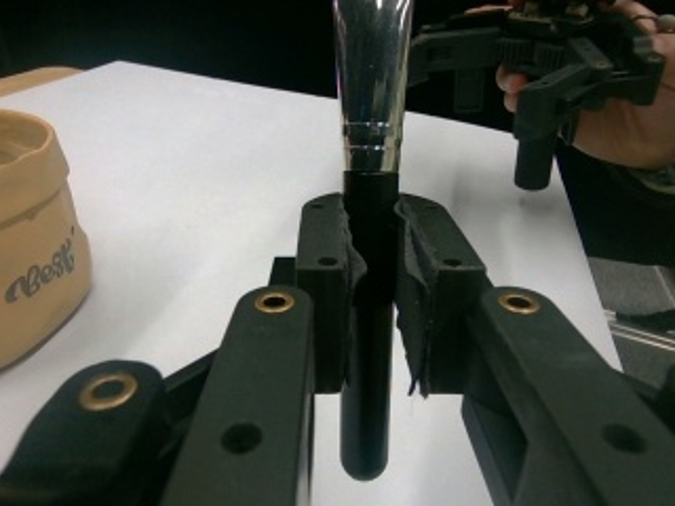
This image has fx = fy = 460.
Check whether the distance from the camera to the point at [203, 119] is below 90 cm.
yep
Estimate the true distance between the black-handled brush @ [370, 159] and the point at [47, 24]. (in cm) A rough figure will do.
approximately 139 cm
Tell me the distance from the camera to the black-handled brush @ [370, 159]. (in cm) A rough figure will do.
approximately 9 cm
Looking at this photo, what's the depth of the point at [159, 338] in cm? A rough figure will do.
approximately 20 cm
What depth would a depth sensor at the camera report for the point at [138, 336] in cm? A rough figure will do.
approximately 20 cm
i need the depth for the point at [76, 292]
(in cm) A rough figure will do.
approximately 20 cm
